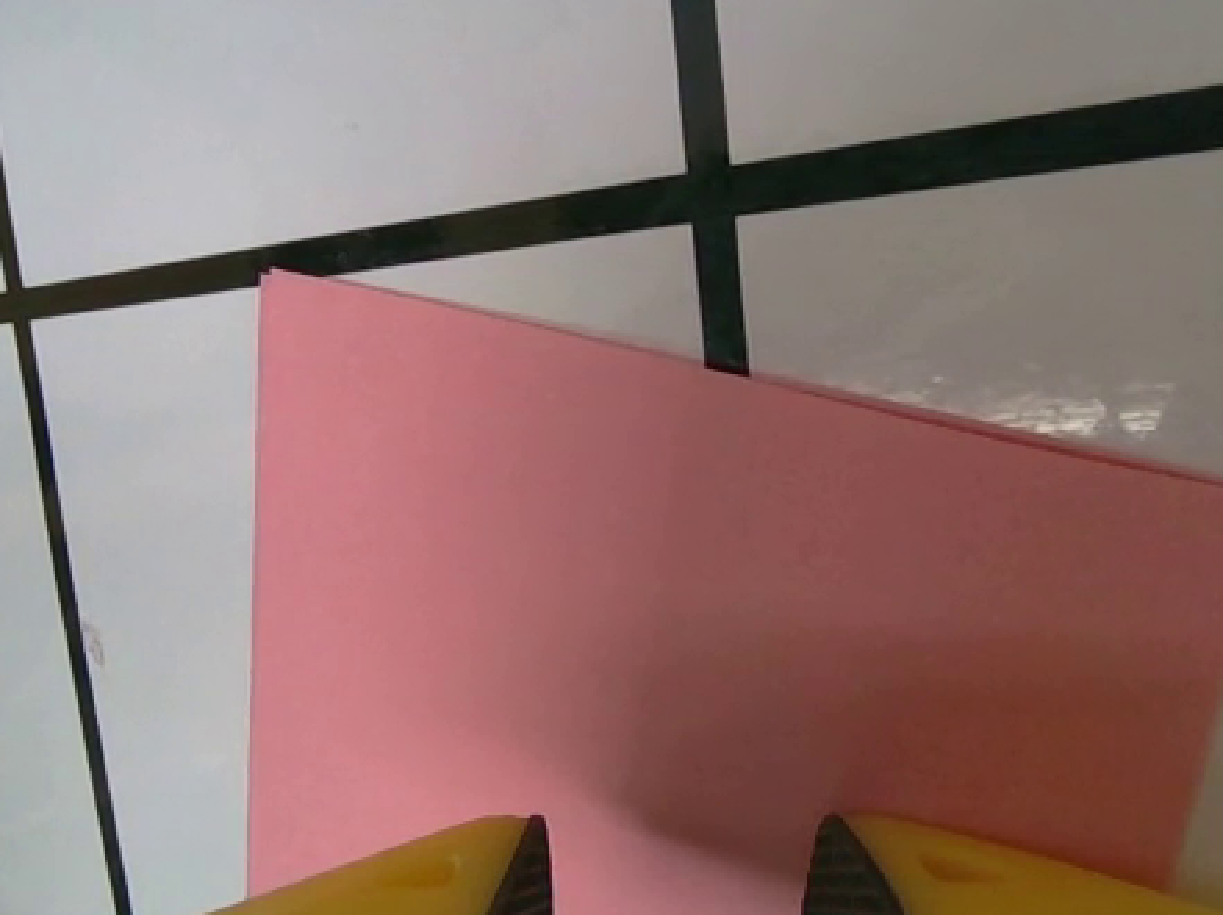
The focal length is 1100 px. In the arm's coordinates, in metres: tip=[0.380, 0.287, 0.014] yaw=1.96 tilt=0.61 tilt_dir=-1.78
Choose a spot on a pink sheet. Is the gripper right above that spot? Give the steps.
Pink sheet: pixel (727, 591)
Where the gripper would land: (722, 843)
Offset right in the image ≈ 0.001 m
Offset up in the image ≈ 0.023 m
Image right, in the arm's axes = (cos(yaw), sin(yaw)) = (cos(1.96), sin(1.96)) = (-0.379, 0.925)
Image up, in the arm's axes = (-sin(yaw), cos(yaw)) = (-0.925, -0.379)
Move = offset right × image right + offset up × image up = 0.001 × (-0.379, 0.925) + 0.023 × (-0.925, -0.379) = (-0.022, -0.008) m
Goal = tip + move = (0.380, 0.287) + (-0.022, -0.008) = (0.358, 0.279) m
Distance to move = √((-0.022)² + (-0.008)²) = 0.023 m
Lined up (within 0.02 m)? 0.023 ≥ 0.02, so no
